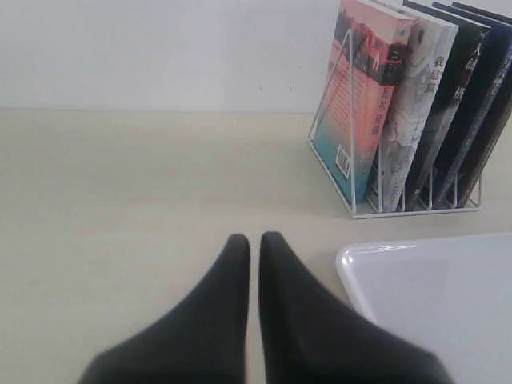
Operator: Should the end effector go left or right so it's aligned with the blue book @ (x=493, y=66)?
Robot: Right.
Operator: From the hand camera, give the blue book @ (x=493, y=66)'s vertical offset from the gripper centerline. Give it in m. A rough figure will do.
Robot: 0.03 m up.
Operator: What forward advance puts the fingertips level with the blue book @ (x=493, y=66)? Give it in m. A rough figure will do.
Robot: 0.30 m.
